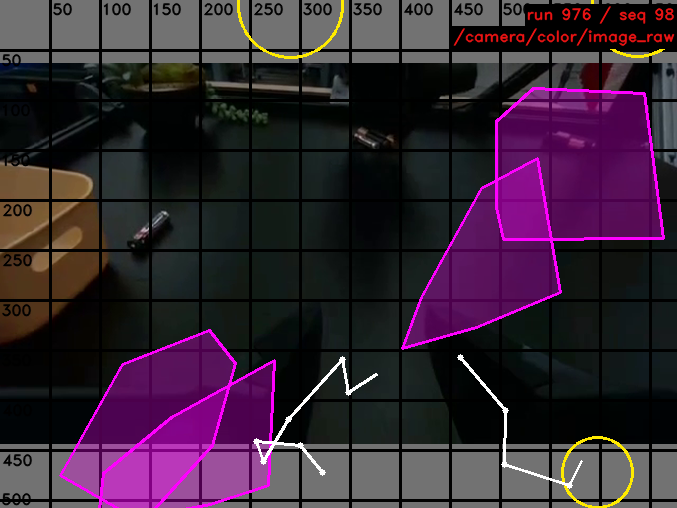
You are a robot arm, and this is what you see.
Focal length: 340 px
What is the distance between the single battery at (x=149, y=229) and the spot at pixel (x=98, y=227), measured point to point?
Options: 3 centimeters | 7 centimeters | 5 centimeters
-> 5 centimeters
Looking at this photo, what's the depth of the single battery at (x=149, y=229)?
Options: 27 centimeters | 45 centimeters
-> 27 centimeters
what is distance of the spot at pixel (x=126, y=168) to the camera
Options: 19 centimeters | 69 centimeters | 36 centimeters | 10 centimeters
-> 36 centimeters
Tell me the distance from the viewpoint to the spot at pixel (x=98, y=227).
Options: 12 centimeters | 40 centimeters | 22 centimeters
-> 22 centimeters
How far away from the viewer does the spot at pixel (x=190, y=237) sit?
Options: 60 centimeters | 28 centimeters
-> 28 centimeters
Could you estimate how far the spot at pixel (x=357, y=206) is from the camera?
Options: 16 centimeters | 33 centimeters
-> 33 centimeters
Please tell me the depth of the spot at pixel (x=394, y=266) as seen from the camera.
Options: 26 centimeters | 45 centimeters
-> 26 centimeters
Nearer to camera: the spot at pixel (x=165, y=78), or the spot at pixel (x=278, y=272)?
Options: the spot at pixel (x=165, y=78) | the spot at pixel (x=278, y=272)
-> the spot at pixel (x=278, y=272)
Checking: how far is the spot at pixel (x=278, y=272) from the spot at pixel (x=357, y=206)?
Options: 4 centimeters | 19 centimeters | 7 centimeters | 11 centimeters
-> 11 centimeters
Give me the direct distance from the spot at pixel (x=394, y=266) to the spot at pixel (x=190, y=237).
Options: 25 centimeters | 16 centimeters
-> 16 centimeters
